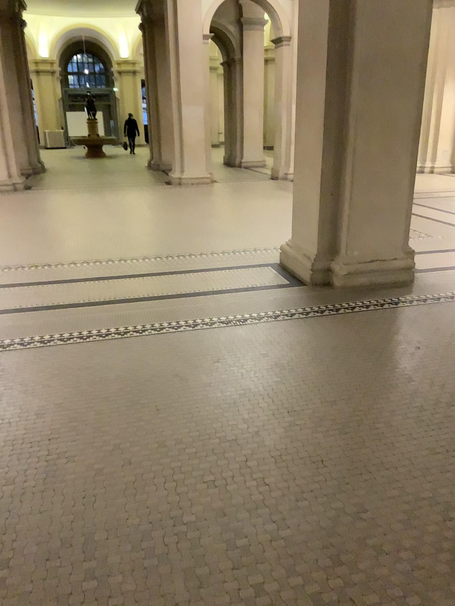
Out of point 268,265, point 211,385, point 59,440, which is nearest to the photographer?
point 59,440

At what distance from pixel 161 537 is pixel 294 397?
1087 mm

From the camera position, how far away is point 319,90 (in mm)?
4125

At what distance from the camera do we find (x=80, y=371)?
9.55 ft

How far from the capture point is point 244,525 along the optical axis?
1.78 m

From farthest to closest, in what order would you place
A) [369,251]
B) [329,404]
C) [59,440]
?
1. [369,251]
2. [329,404]
3. [59,440]

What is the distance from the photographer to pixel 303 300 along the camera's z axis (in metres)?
4.03

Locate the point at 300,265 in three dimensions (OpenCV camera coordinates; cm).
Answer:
(67, -28, 453)

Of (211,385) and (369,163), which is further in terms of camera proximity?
(369,163)

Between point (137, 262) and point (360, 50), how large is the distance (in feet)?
8.80

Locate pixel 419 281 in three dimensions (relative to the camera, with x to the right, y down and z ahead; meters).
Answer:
(1.67, -0.13, 4.36)

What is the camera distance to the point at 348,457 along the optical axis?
7.04 ft

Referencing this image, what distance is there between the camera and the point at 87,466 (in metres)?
2.10

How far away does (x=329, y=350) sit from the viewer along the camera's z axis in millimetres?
3145

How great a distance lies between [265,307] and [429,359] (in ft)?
4.28

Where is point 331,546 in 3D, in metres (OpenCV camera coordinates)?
(0.35, 0.84, 1.69)

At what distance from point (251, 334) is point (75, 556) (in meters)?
1.96

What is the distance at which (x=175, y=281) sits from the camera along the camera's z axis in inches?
178

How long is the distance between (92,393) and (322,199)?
103 inches

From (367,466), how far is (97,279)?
3151mm

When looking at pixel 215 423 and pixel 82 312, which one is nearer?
pixel 215 423

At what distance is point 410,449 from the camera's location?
7.14ft

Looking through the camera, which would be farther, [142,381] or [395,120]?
[395,120]
